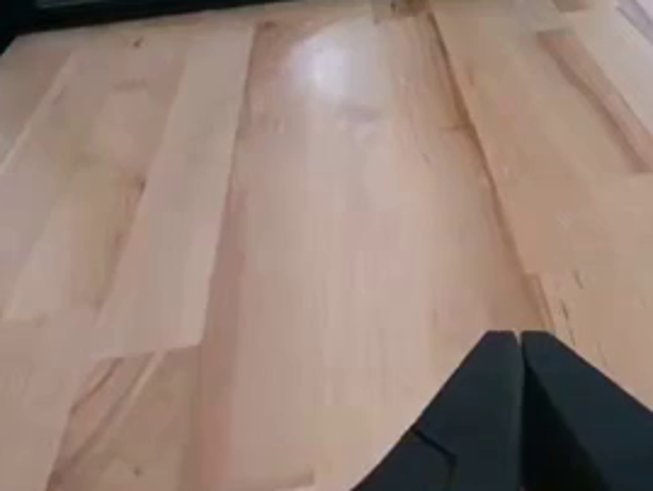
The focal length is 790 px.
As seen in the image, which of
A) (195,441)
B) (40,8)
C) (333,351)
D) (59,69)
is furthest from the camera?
(40,8)

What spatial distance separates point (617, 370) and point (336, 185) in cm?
18.7

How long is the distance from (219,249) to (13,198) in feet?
0.465

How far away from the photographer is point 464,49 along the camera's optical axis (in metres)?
0.532

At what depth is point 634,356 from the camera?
28.5 centimetres

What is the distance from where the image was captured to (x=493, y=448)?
70mm

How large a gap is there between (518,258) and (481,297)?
3.0 centimetres

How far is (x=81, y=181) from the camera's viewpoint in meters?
0.464

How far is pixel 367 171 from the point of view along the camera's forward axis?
0.424 meters

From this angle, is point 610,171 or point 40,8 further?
point 40,8

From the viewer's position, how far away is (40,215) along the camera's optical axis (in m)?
0.441

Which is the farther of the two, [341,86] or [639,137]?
[341,86]

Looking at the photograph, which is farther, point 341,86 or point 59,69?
point 59,69

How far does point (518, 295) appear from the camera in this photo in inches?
12.77

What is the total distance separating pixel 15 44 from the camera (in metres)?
0.656

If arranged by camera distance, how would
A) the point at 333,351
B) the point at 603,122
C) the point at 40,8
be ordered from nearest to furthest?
the point at 333,351 → the point at 603,122 → the point at 40,8

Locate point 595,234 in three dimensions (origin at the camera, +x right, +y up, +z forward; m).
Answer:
(0.124, 0.005, 0.349)

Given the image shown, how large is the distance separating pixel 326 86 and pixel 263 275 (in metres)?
0.192

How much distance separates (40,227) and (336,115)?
0.174 meters

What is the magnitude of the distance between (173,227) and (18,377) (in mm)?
105

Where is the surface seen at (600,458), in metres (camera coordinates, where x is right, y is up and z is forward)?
(0.024, -0.019, 0.067)

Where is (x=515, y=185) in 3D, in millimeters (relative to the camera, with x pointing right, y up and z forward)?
(97, 30, 391)

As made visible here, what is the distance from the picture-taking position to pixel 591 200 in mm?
370
